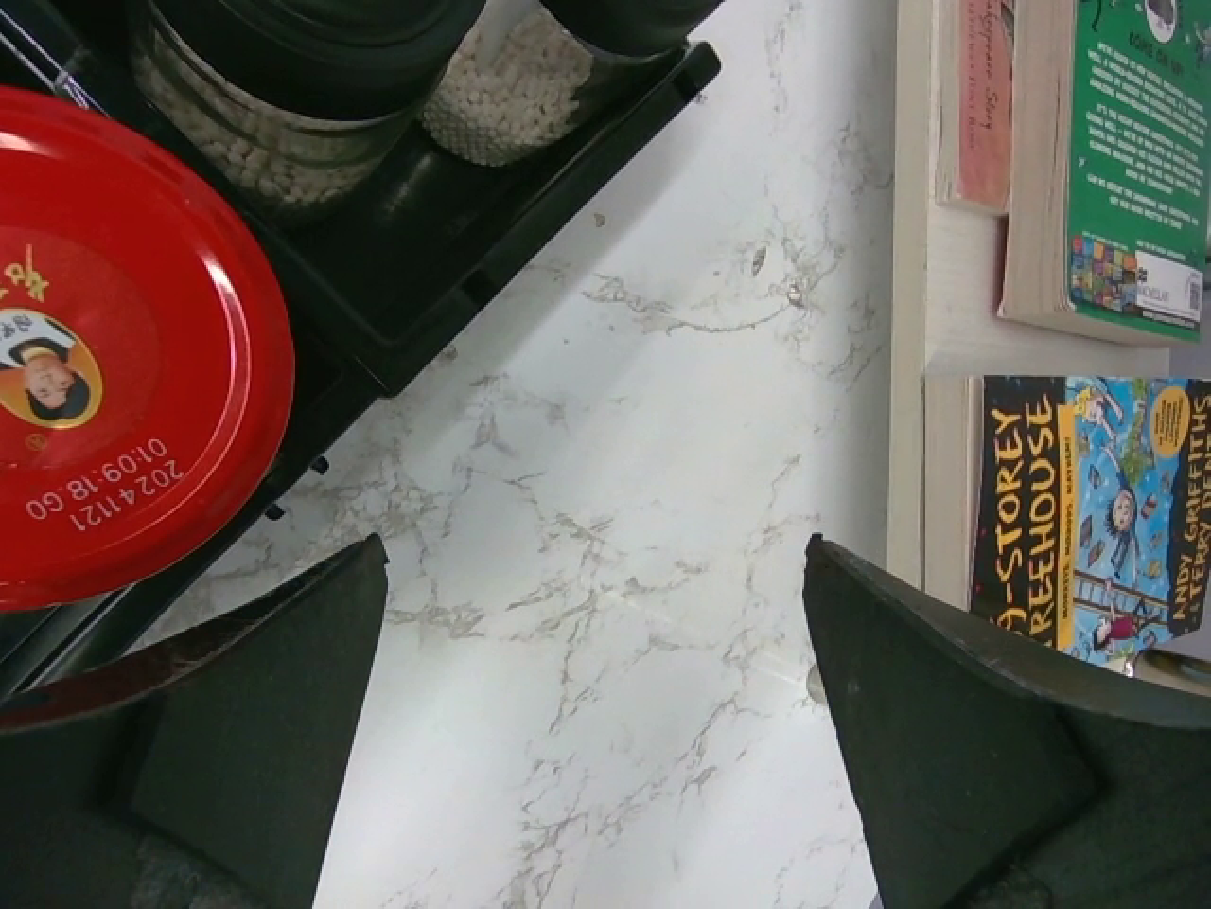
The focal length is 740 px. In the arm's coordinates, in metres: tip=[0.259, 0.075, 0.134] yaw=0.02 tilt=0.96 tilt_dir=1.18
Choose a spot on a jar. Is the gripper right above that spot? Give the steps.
Jar: pixel (296, 93)
Going straight down, the gripper lands at: (419, 512)
Gap right in the image ≈ -0.052 m
Gap up in the image ≈ 0.090 m
Image right, in the arm's axes = (cos(yaw), sin(yaw)) = (cos(0.02), sin(0.02)) = (1.000, 0.020)
Image up, in the arm's axes = (-sin(yaw), cos(yaw)) = (-0.020, 1.000)
Move = gap right * image right + gap up * image up = -0.052 * (1.000, 0.020) + 0.090 * (-0.020, 1.000) = (-0.054, 0.089) m
Goal = tip + move = (0.259, 0.075) + (-0.054, 0.089) = (0.205, 0.164) m
Distance to move = sqrt((-0.054)^2 + 0.089^2) = 0.104 m
Lined up (within 0.02 m)? 0.104 >= 0.02, so no
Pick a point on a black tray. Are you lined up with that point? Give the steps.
Black tray: pixel (392, 275)
Going straight down, the gripper lands at: (419, 512)
Gap right in the image ≈ -0.010 m
Gap up in the image ≈ 0.080 m
Image right, in the arm's axes = (cos(yaw), sin(yaw)) = (cos(0.02), sin(0.02)) = (1.000, 0.020)
Image up, in the arm's axes = (-sin(yaw), cos(yaw)) = (-0.020, 1.000)
Move = gap right * image right + gap up * image up = -0.010 * (1.000, 0.020) + 0.080 * (-0.020, 1.000) = (-0.012, 0.080) m
Goal = tip + move = (0.259, 0.075) + (-0.012, 0.080) = (0.247, 0.155) m
Distance to move = sqrt((-0.012)^2 + 0.080^2) = 0.081 m
Lined up (within 0.02 m)? 0.081 >= 0.02, so no
